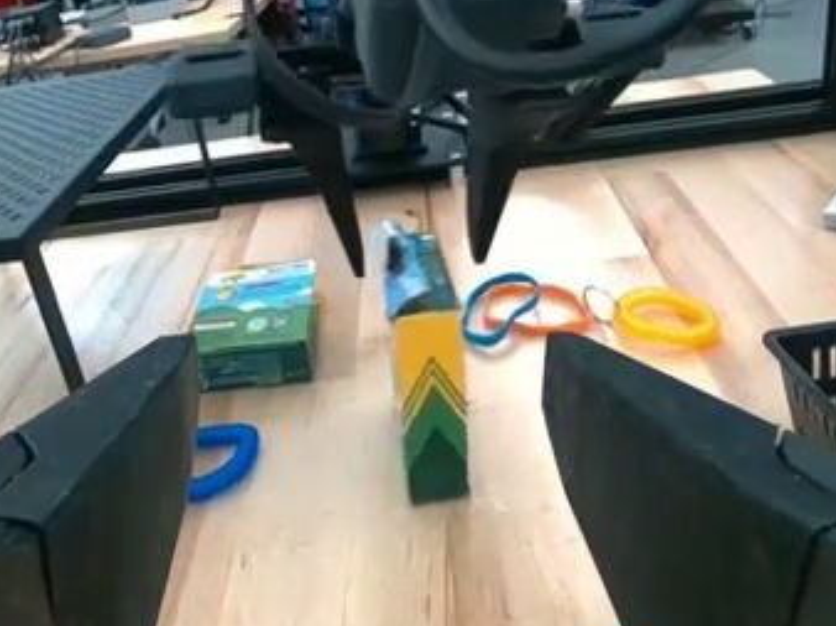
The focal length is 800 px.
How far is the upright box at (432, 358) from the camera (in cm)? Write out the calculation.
Real size ≈ 2.7 cm
Endpoints: (393, 364), (462, 355)
Size in pixels = √((462 - 393)² + (364 - 355)²) = 70 px
Depth = focal length · real size / size in pixels = 800 · 2.7 / 70 = 30.9 cm
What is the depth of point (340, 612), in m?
0.310
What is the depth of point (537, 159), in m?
0.664
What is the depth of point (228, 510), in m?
0.372
